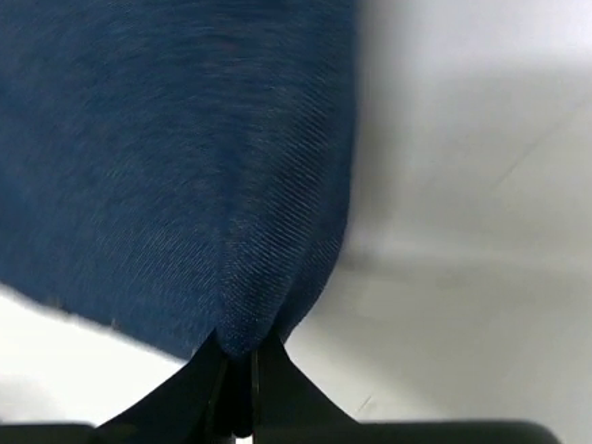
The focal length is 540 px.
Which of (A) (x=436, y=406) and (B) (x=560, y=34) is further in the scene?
(A) (x=436, y=406)

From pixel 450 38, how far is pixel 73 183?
0.408 ft

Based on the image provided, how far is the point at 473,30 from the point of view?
0.109 m

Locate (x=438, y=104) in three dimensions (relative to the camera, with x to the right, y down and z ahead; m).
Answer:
(0.030, -0.025, 0.117)

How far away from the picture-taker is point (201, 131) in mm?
141

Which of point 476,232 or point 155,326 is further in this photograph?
point 155,326

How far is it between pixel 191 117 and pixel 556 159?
8.7 centimetres

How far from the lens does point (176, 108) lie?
14.4cm

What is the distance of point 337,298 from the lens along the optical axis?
0.148 meters

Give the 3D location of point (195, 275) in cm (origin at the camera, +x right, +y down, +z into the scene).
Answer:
(-2.9, 1.5, 15.2)

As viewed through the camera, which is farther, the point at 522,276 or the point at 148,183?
the point at 148,183

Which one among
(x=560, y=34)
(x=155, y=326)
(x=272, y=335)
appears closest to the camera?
(x=560, y=34)

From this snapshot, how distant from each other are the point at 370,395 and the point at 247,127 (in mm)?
82

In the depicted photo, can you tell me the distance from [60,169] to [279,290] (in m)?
0.095

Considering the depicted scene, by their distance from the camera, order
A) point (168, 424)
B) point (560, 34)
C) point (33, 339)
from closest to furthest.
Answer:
point (168, 424)
point (560, 34)
point (33, 339)

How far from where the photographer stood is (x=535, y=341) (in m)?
0.118

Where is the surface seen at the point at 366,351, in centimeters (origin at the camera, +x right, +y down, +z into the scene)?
(1.9, 3.6, 14.7)

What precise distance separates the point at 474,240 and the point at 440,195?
1.2 centimetres

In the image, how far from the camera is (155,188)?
0.154m

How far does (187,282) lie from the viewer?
0.507 feet

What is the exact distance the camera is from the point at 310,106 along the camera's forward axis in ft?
0.408

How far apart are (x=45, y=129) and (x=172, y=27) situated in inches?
2.65

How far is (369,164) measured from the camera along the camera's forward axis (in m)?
0.130
